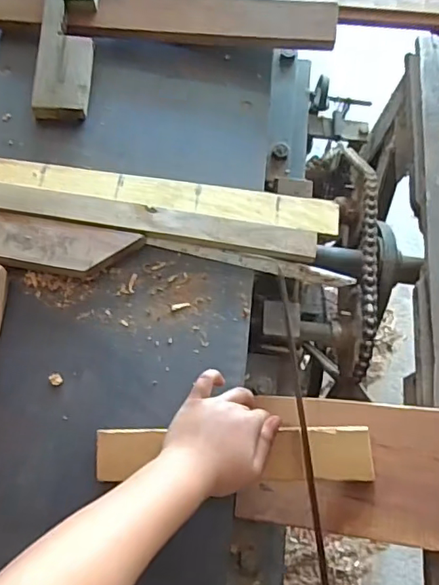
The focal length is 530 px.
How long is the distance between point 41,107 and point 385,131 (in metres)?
0.505

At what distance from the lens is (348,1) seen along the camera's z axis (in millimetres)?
775

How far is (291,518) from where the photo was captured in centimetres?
56.8

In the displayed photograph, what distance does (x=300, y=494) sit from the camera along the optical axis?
574 mm

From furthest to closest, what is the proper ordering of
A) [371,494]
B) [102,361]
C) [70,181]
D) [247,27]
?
[247,27] > [70,181] > [102,361] > [371,494]

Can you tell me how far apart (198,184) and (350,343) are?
0.276 meters

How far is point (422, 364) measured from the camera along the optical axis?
0.588 m

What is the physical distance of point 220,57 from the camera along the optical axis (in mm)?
771

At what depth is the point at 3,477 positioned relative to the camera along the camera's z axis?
1.732 feet

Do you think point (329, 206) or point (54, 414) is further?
point (329, 206)

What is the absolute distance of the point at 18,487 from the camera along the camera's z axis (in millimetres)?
526

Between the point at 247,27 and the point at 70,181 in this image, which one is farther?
the point at 247,27

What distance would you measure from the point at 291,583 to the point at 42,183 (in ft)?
3.606

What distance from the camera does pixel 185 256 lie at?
2.104 feet

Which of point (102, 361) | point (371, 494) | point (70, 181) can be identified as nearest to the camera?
point (371, 494)

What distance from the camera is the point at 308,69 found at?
896mm

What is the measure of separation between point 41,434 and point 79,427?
0.040m

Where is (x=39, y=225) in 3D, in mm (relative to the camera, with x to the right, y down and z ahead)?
(-216, -80, 615)

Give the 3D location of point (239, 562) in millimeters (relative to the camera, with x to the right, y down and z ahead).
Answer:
(22, 294, 570)

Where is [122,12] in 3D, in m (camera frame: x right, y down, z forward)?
(-0.140, -0.401, 0.751)

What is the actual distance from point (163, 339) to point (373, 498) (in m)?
0.272

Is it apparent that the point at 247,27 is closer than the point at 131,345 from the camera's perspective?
No

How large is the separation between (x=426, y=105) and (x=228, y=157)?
0.260 metres
